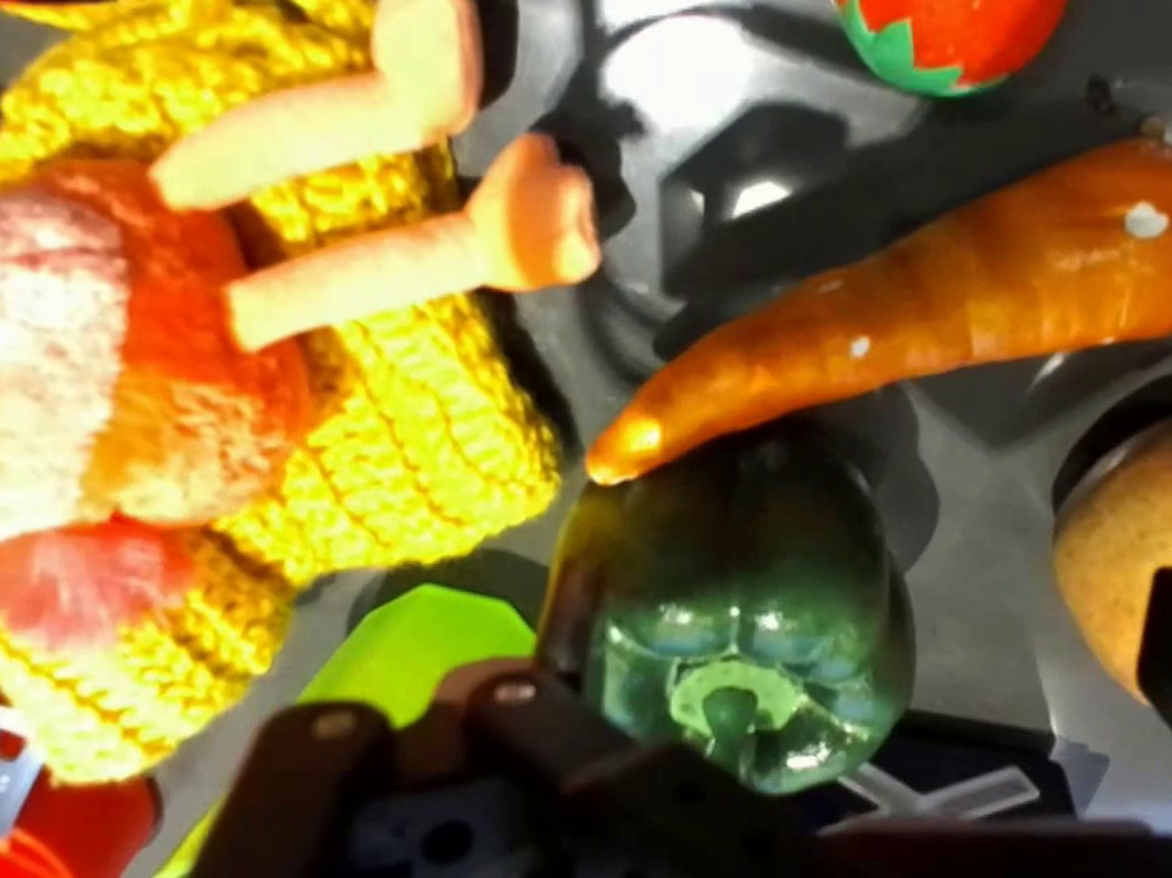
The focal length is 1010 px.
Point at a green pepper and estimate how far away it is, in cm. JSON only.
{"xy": [726, 621], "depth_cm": 19.8}
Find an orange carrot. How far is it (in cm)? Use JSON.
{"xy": [1081, 259], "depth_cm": 19.4}
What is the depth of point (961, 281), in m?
0.196
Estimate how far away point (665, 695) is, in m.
0.218
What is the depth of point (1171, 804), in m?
0.325
